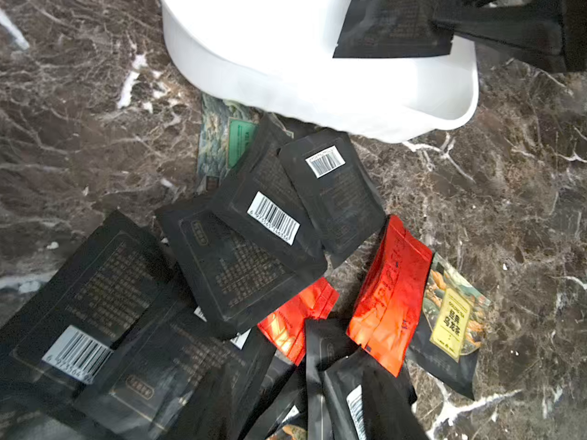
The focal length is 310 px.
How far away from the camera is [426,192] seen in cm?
29.6

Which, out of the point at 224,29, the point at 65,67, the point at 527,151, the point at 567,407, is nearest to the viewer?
the point at 65,67

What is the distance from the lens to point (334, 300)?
231mm

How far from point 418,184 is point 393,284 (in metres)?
0.103

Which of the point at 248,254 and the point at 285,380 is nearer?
the point at 248,254

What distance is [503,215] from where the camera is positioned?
0.338 metres

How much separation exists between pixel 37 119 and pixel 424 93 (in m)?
0.281

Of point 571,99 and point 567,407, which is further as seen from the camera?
point 571,99

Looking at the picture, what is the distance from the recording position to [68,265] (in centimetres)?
16.4

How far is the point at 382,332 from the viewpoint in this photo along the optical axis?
0.230 meters

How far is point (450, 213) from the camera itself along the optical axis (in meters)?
0.304

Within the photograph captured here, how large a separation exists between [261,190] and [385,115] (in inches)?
3.95

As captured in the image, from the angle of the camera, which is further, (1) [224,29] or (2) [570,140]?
(2) [570,140]

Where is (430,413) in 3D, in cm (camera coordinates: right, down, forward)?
(11.2, 14.7, 25.8)

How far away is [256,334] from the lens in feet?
0.668

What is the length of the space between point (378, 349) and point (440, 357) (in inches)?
3.08

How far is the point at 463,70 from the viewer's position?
0.249m

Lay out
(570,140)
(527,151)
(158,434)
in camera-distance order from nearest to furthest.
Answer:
(158,434) < (527,151) < (570,140)

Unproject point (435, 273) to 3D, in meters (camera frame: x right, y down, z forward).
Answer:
(0.128, 0.045, 0.280)

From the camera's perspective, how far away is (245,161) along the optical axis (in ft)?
0.661

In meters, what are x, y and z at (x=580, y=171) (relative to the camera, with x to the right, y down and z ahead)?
(0.408, -0.065, 0.427)

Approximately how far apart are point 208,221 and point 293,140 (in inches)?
3.56

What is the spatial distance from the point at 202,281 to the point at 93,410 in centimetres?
7.0
